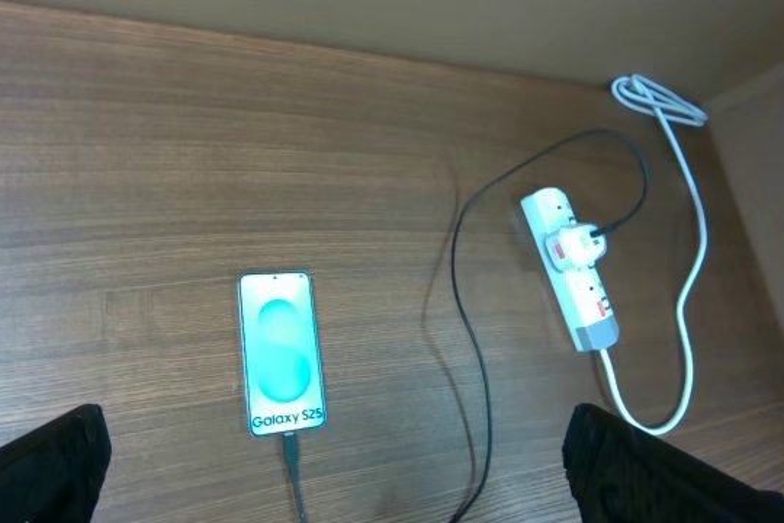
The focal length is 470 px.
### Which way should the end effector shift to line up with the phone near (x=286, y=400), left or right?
Left

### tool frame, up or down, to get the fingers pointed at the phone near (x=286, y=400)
Down

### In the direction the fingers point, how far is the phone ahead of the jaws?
Around 256 millimeters

